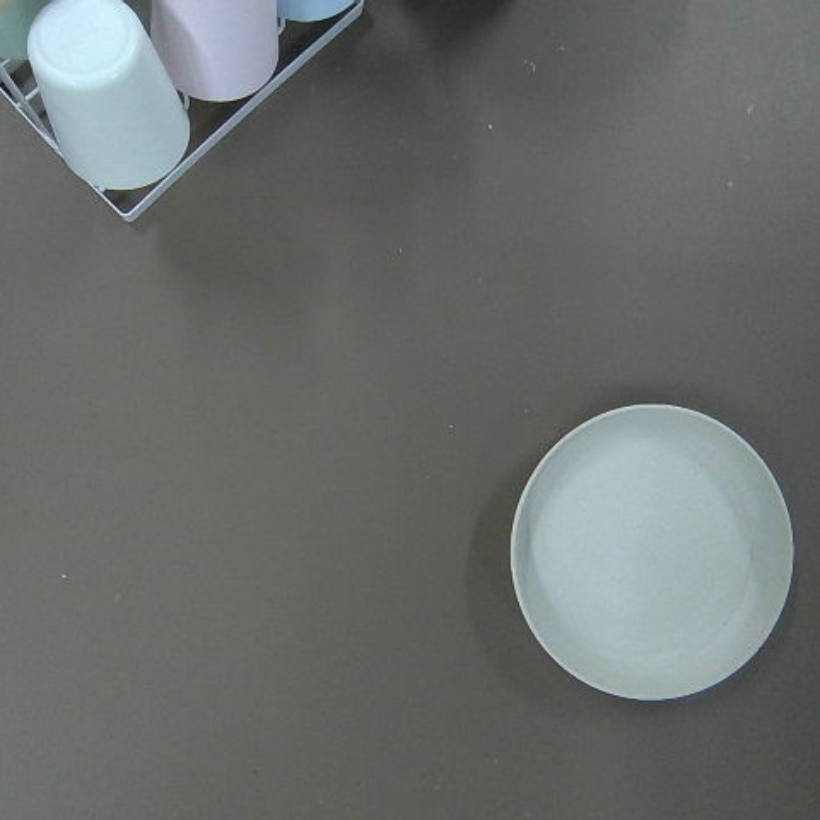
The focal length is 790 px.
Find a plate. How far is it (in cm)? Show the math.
Position in the image: (653, 550)
Edges: (652, 405), (652, 701)
Apparent span = 701 - 405 = 296 px
Actual span ≈ 20.2 cm
Depth = focal length * actual span / apparent span = 790 * 20.2 / 296 = 53.9 cm
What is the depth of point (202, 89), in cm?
46.6
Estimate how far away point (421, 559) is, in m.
0.55
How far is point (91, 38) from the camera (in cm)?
38.6
